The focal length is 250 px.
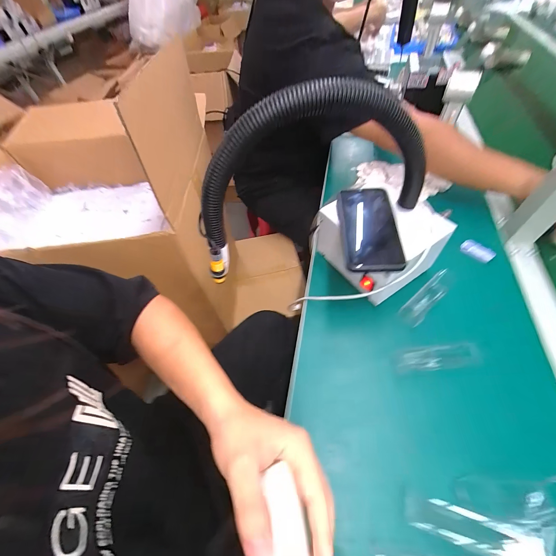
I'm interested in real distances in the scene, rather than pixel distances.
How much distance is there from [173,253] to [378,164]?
524 mm

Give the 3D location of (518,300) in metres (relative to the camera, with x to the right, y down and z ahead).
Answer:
(0.430, 0.040, 0.454)

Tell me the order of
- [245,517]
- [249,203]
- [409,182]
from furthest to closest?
[249,203] > [409,182] > [245,517]

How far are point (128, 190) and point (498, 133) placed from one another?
5.154ft

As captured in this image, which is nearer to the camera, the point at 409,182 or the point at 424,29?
the point at 409,182

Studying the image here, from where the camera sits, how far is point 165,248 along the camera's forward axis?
422 millimetres

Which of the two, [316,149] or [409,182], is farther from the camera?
[316,149]

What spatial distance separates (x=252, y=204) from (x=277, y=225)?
0.122 metres

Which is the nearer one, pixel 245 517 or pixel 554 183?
pixel 245 517

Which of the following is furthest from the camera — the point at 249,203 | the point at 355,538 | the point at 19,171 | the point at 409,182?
the point at 249,203

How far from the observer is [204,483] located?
390mm

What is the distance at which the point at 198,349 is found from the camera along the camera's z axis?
0.298m

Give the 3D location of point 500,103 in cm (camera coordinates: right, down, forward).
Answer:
(94.6, -74.2, 108.3)

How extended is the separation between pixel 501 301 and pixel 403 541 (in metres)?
0.411

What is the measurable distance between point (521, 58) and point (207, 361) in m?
1.469

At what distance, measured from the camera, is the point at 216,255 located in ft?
1.136

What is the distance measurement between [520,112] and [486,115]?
0.407 ft

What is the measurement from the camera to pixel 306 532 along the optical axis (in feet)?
0.626

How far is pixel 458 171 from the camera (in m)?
0.563

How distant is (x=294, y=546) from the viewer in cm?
18.5

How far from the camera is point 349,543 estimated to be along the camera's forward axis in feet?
0.875

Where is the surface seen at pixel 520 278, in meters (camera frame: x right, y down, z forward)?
(0.436, 0.001, 0.456)

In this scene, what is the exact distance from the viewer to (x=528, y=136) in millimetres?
1161
